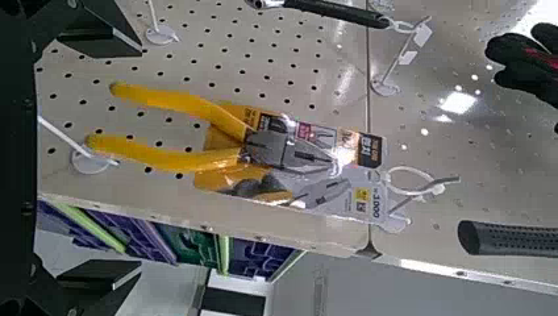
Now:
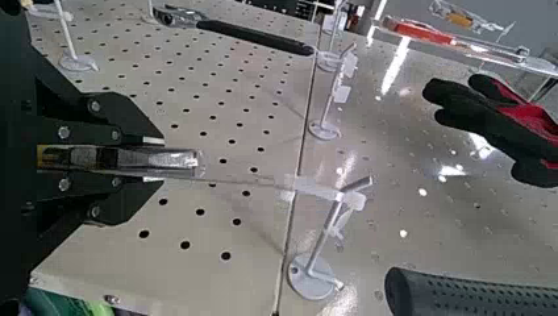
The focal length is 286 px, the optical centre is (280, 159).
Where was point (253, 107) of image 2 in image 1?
[321, 67]
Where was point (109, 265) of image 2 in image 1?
[256, 217]
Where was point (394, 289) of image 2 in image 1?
[466, 235]
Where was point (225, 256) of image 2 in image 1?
hidden
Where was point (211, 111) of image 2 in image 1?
[287, 75]
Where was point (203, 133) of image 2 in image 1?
[286, 101]
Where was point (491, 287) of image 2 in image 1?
[529, 231]
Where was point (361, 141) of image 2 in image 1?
[417, 95]
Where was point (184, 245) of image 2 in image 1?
hidden
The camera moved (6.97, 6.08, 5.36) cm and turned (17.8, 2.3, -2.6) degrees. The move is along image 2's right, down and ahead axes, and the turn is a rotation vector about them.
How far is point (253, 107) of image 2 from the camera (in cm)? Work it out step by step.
Match in image 1: (321, 67)
Lens distortion: small
Without the rotation = (321, 67) rotated by (-17.8, -2.3, 2.6) degrees = (310, 161)
Disparity in x = 310 - 253 = 57 px
Pixels from centre = 310 - 280 = 30 px
Depth = (focal length * move right - pixels from centre * move ahead) / disparity = (286 * 6.97 - 30 * 5.36) / 57 = (1993.42 - 160.8) / 57 = 1832.62 / 57 = 32.2 cm
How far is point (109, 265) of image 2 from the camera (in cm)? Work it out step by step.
Match in image 1: (256, 217)
Lens distortion: small
Without the rotation = (256, 217) rotated by (-17.8, -2.3, 2.6) degrees = (235, 318)
Disparity in x = 235 - 109 = 126 px
Pixels from centre = 235 - 280 = -45 px
Depth = (focal length * move right - pixels from centre * move ahead) / disparity = (286 * 6.97 - (-45) * 5.36) / 126 = (1993.42 - (-241.2)) / 126 = 2234.62 / 126 = 17.7 cm
